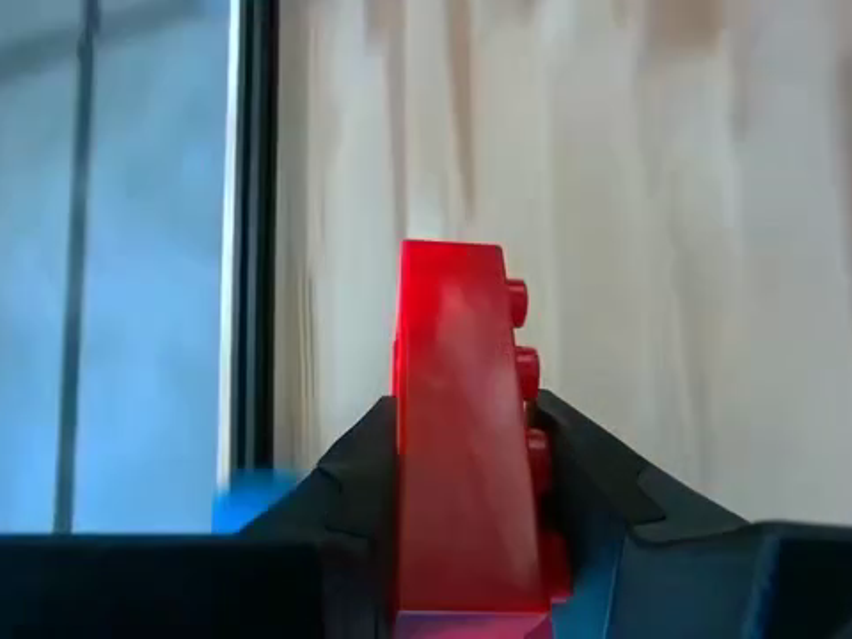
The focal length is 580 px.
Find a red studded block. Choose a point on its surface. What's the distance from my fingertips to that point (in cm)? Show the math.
Where the fingertips would meet: at (467, 425), depth ≈ 11.0 cm
Red studded block: at (462, 426), depth ≈ 9.0 cm
Ahead = object depth − fingertip depth = 9.0 − 11.0 = -2.0 cm
Right of the fingertips ≈ -0.3 cm
Down from the fingertips ≈ -0.3 cm
Distance = √(ahead² + right² + down²) = √((-2.0)² + (-0.3)² + (-0.3)²) = 2.0 cm
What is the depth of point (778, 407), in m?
0.270
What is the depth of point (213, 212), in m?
1.568
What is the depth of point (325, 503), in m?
0.065
